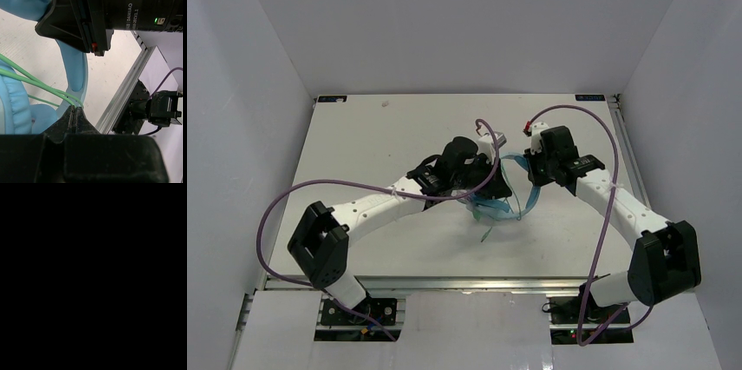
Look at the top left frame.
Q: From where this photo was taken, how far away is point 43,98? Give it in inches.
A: Roughly 12.3 inches from the viewpoint.
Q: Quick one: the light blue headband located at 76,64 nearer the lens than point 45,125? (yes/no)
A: No.
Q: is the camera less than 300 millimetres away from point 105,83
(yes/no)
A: No.
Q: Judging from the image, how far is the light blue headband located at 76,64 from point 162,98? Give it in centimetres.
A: ~27.0 centimetres
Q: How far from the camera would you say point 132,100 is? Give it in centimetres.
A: 48.1 centimetres or so.
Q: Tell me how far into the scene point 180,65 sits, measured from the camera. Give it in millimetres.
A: That's 619 millimetres.
